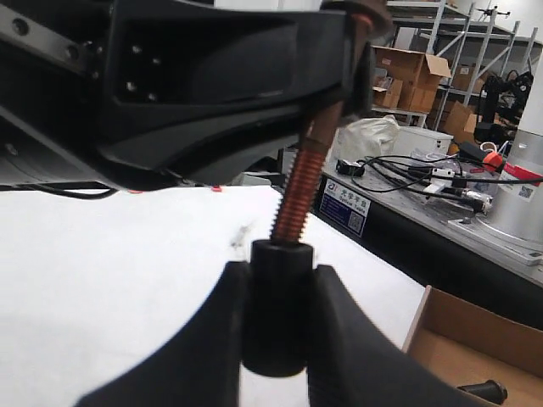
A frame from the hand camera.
| viewer distance to the point at (194, 279) (cm) | 47 |
| sensor-to-point at (253, 30) distance (cm) | 11 |
| lens-to-sleeve at (276, 314) distance (cm) | 10 |
| camera range to the point at (166, 26) (cm) | 11 |
| range to the point at (215, 91) (cm) | 11 |
| viewer distance to the point at (499, 181) (cm) | 60 |
| the point at (510, 203) behind the point at (304, 45) (depth) (cm) | 48 |
